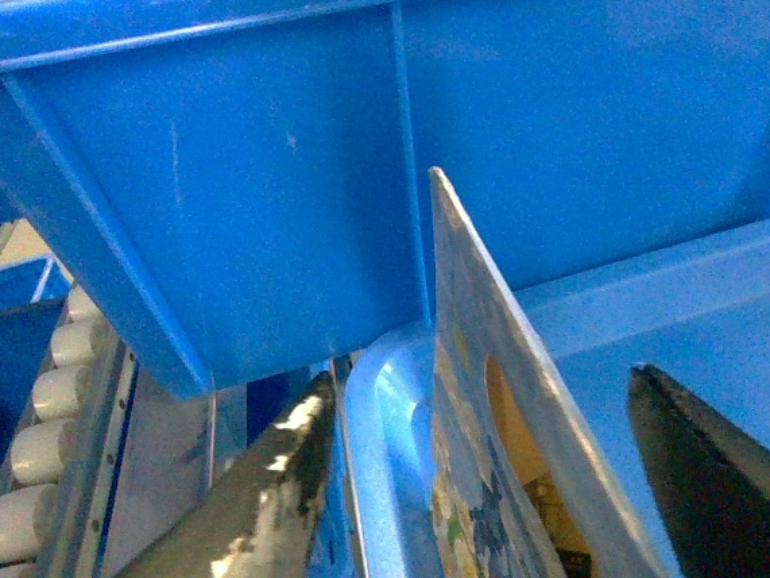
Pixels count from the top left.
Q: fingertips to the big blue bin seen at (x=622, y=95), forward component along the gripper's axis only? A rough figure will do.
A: around 134 millimeters
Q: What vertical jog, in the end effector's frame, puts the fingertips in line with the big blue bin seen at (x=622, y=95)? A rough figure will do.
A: 22 millimeters up
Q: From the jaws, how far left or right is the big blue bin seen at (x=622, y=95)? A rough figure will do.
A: 61 millimeters right
